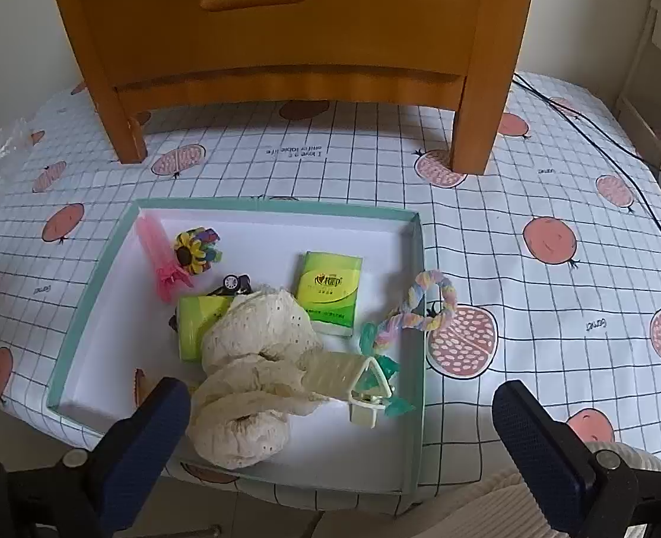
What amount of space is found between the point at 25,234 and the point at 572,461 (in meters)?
0.522

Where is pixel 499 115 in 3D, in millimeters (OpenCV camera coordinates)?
(168, -151, 309)

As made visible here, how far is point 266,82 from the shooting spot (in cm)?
31.5

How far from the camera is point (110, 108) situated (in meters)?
0.315

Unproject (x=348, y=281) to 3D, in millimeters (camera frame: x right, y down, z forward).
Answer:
(14, 9, 281)

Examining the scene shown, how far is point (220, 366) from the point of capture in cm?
22.0

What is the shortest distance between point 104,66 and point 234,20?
0.475 feet

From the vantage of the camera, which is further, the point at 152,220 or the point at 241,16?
the point at 152,220

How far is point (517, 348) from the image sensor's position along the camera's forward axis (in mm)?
258

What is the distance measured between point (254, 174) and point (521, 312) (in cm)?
29.1

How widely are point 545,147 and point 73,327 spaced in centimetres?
56.9

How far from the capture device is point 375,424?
9.00 inches

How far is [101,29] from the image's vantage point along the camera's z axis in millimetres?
238

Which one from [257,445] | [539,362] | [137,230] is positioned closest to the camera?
[257,445]

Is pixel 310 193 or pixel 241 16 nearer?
pixel 241 16

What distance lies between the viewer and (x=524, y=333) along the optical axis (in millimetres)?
264

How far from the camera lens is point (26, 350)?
0.836ft

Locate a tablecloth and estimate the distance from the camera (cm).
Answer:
(540, 164), 37.9 cm

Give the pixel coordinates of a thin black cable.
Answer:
(634,186)
